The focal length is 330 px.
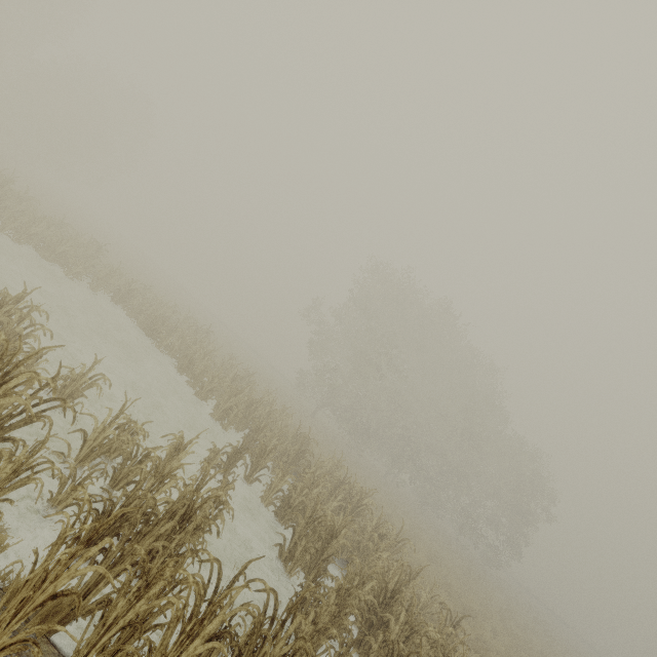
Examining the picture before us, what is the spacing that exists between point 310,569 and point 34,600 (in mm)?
6608

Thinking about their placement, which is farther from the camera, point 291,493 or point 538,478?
point 538,478

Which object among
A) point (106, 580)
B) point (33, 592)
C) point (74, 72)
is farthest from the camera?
point (74, 72)

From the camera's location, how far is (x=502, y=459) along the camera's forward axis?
30953 millimetres

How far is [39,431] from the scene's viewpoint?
260 inches

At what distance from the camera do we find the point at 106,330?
14.6 metres

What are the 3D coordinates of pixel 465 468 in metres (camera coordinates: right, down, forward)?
(12.37, 12.65, 29.66)

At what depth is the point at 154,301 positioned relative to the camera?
18.6 metres

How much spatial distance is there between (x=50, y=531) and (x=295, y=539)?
4.87m

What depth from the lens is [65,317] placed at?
40.8 ft

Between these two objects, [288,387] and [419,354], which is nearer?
[419,354]

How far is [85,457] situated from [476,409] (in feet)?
97.8

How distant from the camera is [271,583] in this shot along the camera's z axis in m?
7.41

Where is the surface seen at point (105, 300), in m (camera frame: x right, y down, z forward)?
(-11.83, -1.50, 17.41)

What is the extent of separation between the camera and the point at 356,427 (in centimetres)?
2872

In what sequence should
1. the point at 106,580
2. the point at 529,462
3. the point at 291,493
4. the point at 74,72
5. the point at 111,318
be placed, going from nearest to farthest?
the point at 106,580 → the point at 291,493 → the point at 111,318 → the point at 529,462 → the point at 74,72

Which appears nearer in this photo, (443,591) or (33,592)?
(33,592)

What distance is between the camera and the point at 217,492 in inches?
239

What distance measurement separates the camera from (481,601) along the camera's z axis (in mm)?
17766
